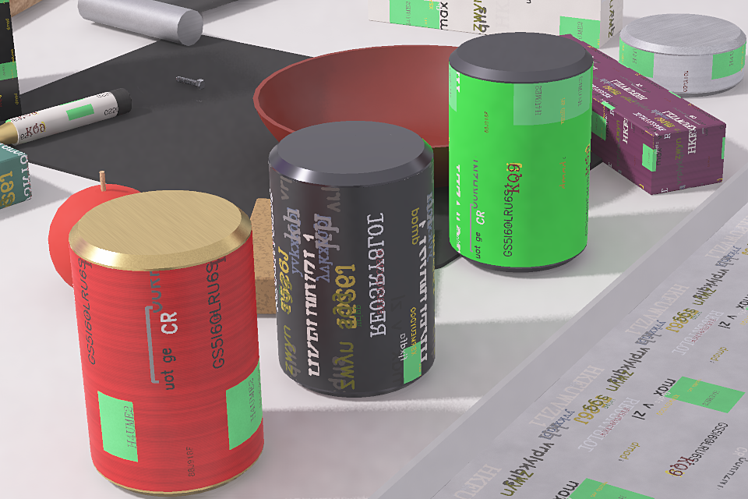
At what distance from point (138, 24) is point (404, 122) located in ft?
0.941

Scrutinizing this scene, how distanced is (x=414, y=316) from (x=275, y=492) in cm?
11.1

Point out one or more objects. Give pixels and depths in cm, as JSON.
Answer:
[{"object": "marker", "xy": [65, 117], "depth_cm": 109.0}]

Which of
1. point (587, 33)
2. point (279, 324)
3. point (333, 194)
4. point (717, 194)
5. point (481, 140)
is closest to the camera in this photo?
point (333, 194)

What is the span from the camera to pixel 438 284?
0.886 m

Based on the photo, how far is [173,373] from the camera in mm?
678

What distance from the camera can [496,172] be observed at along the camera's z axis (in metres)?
0.867

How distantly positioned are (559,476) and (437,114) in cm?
100.8

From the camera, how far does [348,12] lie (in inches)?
52.69

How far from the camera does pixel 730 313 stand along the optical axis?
2.390 m

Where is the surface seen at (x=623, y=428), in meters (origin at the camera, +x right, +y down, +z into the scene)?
(0.309, 0.221, 2.109)

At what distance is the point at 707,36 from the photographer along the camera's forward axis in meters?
1.146

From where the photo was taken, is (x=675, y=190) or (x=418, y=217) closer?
(x=418, y=217)

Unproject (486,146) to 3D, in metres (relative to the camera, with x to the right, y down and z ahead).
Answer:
(0.057, -0.052, 0.863)

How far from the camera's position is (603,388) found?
2202 millimetres

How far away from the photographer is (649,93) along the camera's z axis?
1.037m

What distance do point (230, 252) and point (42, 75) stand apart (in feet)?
1.910

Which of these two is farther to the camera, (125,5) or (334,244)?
(125,5)
